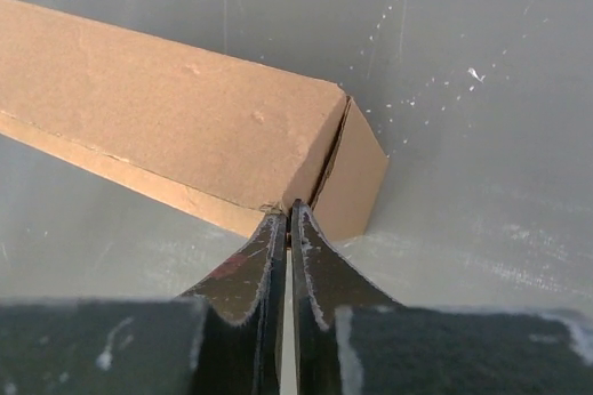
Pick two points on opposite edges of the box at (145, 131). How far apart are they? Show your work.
Actual size ≈ 6.4 cm
Edges: (131, 187), (169, 41)
Apparent size = √((169 − 131)² + (187 − 41)²) = 151 px
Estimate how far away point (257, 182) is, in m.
0.159
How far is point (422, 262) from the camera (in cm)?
32.1
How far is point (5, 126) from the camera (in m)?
0.203
